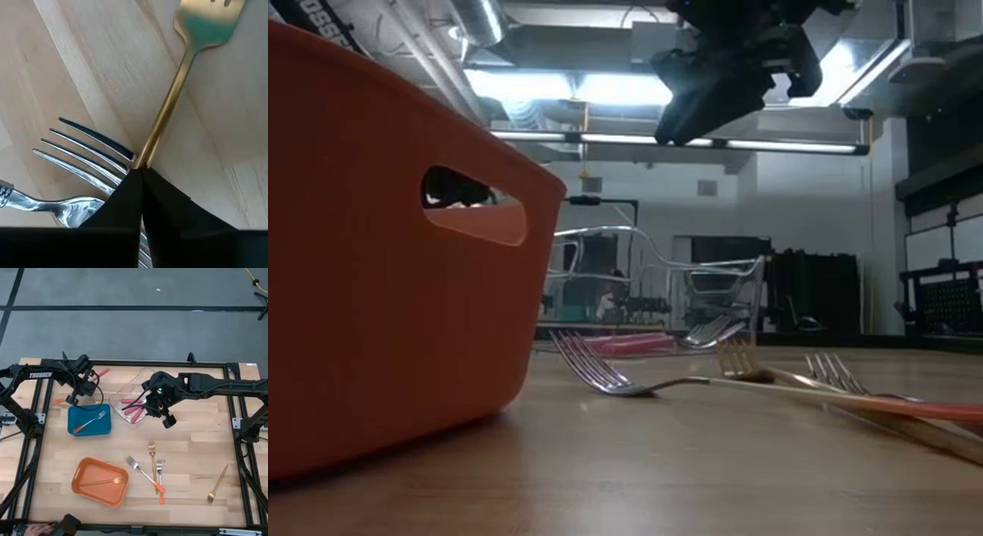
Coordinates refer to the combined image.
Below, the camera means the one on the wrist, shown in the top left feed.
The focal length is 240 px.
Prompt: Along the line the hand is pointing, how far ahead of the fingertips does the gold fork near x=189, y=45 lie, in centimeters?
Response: 1.2 cm in the pointing direction.

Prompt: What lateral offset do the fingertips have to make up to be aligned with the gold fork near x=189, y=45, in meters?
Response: It comes to 0.020 m to the right.

